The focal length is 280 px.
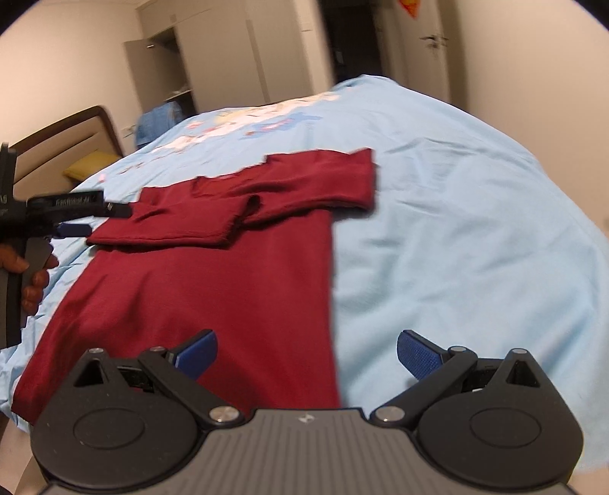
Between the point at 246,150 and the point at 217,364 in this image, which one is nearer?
the point at 217,364

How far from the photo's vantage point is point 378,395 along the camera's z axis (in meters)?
0.161

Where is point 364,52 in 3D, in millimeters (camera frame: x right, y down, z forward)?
(862, -3296, 3400)

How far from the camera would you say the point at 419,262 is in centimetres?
24.4

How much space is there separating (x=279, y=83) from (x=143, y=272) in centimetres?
299.3

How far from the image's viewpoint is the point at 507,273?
0.203m

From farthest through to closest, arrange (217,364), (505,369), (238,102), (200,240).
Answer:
1. (238,102)
2. (200,240)
3. (217,364)
4. (505,369)

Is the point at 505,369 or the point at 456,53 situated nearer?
the point at 505,369

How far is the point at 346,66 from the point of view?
352.3cm

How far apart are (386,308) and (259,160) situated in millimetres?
475

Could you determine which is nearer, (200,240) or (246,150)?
(200,240)

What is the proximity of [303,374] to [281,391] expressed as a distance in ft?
0.059

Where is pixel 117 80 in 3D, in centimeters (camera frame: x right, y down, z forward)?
(-202.1, -197.0, 198.9)

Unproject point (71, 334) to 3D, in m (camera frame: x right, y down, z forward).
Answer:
(-0.273, 0.079, 0.234)

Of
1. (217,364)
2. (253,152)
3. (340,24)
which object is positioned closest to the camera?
(217,364)

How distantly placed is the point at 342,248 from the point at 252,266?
0.294 feet

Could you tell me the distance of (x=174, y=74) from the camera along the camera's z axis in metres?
2.831

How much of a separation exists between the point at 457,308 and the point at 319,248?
0.139 metres

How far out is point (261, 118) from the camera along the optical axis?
3.694 feet

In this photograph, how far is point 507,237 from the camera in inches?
9.12

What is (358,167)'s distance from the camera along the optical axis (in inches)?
15.05

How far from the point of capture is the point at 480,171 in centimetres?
34.6

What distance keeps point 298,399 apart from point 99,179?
137.4 centimetres
